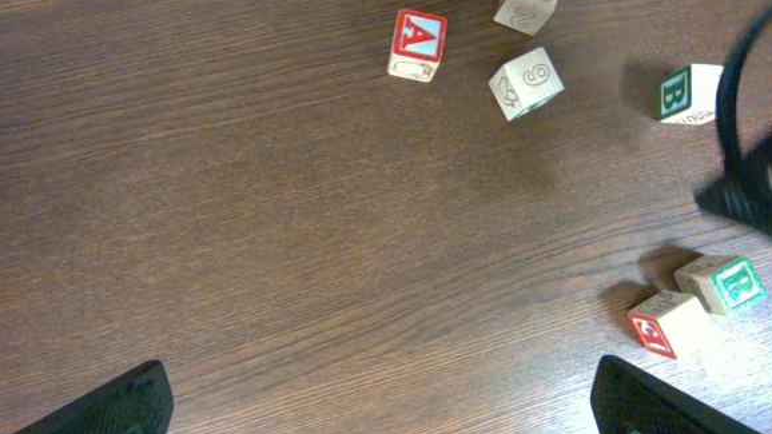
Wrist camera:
**distance left right from fingers to the green-bordered cube @ column 720, row 278? (in cm)**
right by 21.0

**Range to the green-bordered cube @ column 720, row 278? (in cm) Number only.**
26.8

